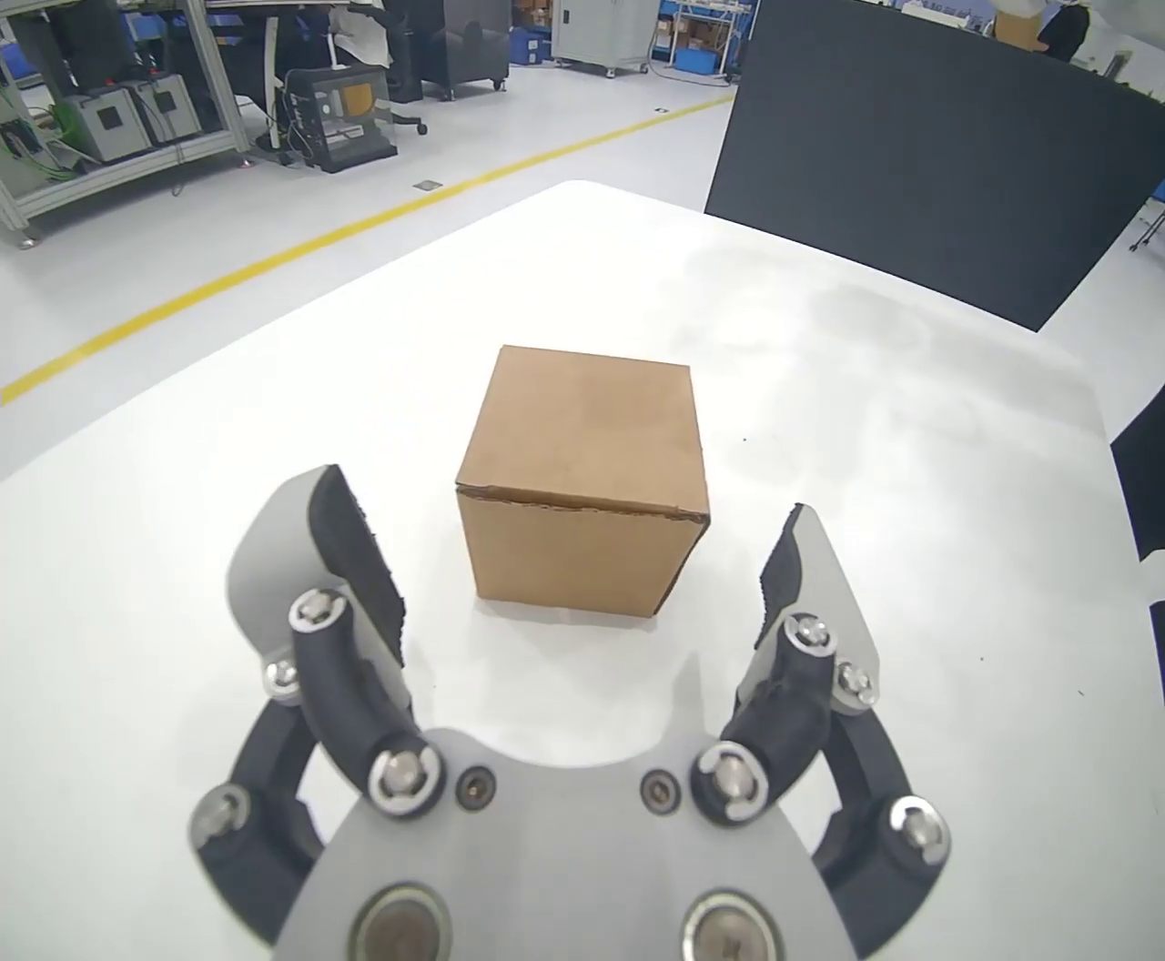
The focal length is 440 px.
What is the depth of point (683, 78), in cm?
490.9
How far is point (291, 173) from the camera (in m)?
2.254
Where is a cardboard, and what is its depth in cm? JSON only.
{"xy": [580, 479], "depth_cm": 14.4}
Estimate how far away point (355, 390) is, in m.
0.286
